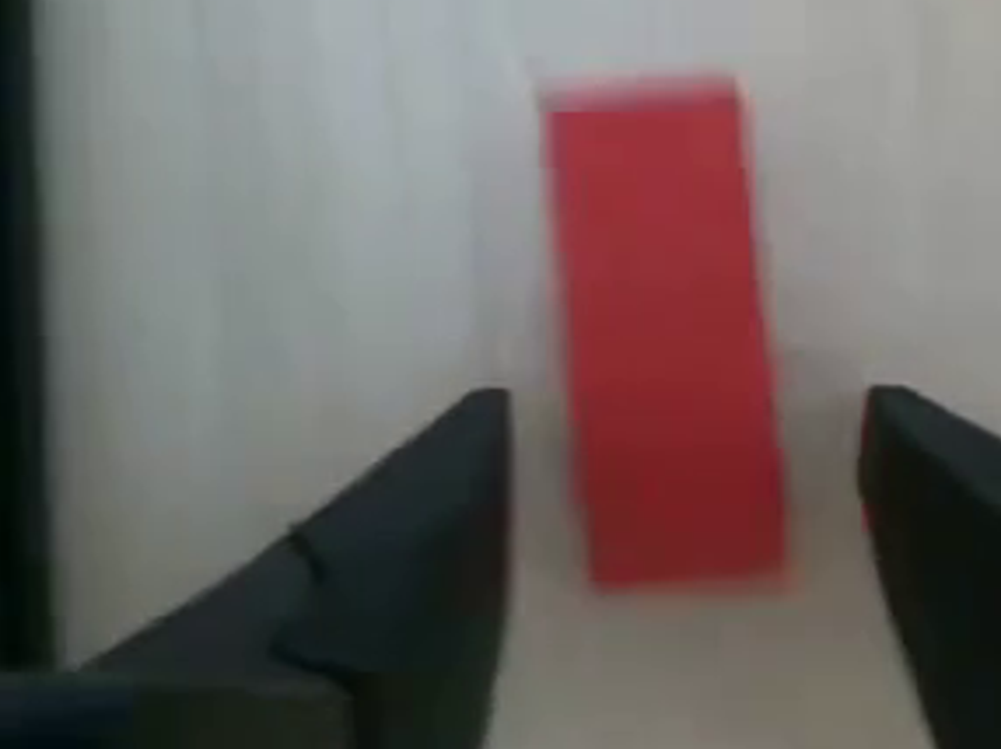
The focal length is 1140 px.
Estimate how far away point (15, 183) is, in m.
0.11
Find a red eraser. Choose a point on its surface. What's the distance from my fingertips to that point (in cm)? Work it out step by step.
Where the fingertips would meet: pixel (695, 446), depth ≈ 11.0 cm
Red eraser: pixel (670, 330), depth ≈ 11.0 cm
Ahead = object depth - fingertip depth = 11.0 - 11.0 = 0.0 cm
Right of the fingertips ≈ -0.2 cm
Down from the fingertips ≈ -1.1 cm
Total distance = √(ahead² + right² + down²) = √(0.0² + (-0.2)² + (-1.1)²) = 1.1 cm
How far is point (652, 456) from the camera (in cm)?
10.9
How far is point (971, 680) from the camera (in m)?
0.08
